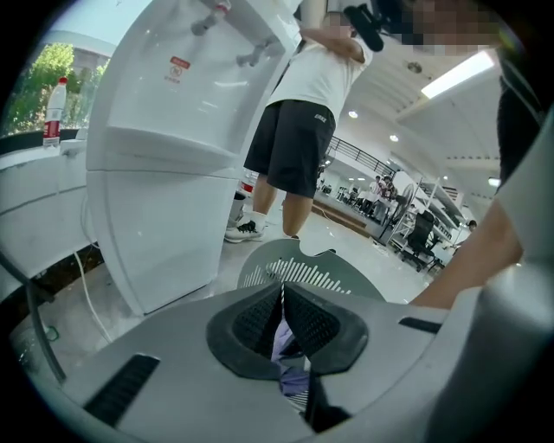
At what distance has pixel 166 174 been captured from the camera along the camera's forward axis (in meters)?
0.16

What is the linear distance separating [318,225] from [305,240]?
2.134 ft

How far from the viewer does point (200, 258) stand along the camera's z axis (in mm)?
320

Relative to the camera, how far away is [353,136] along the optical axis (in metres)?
5.29

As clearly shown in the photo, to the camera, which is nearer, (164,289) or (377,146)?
(164,289)

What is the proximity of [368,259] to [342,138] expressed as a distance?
651.8 centimetres

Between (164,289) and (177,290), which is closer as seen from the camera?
(164,289)

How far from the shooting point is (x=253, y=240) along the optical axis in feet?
2.62

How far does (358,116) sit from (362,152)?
1.82 metres

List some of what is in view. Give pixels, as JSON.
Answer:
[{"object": "white water dispenser", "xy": [164, 172]}]

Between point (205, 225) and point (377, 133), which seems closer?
point (205, 225)

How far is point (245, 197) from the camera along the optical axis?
798 millimetres

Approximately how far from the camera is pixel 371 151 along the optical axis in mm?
5285

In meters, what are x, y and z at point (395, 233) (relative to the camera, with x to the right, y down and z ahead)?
(2.985, 0.336, 2.734)

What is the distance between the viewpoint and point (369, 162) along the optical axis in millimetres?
5544

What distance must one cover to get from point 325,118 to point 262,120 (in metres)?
0.29

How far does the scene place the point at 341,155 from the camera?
581.4cm

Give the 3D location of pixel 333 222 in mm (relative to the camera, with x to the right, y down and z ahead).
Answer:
(956, 46, 2221)
